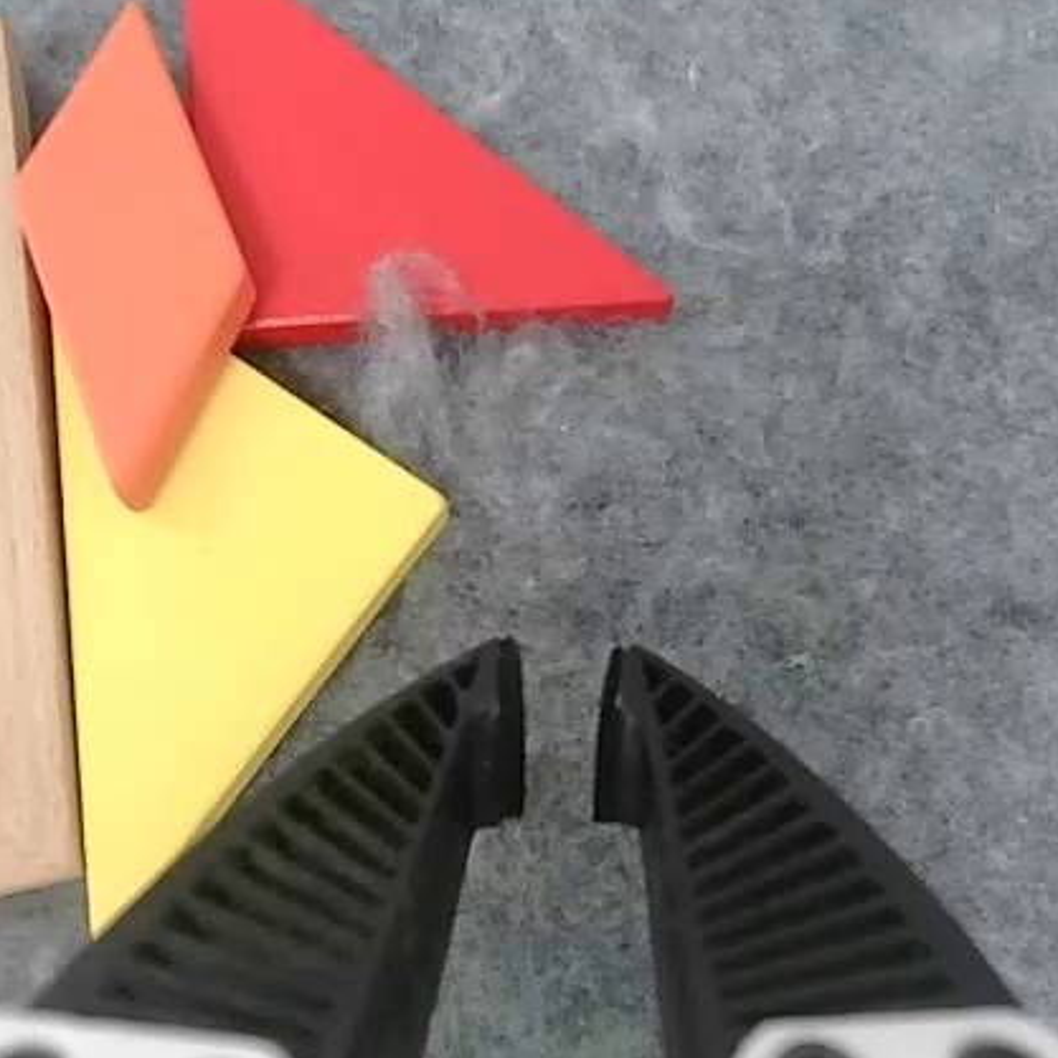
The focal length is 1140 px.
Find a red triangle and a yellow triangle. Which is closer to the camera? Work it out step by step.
Red triangle: at (341, 173), depth ≈ 16.8 cm
Yellow triangle: at (216, 600), depth ≈ 14.6 cm
Comparison: 14.6 < 16.8
Closer: yellow triangle
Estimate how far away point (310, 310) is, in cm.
16.1
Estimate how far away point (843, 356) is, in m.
0.179
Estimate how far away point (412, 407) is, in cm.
16.7
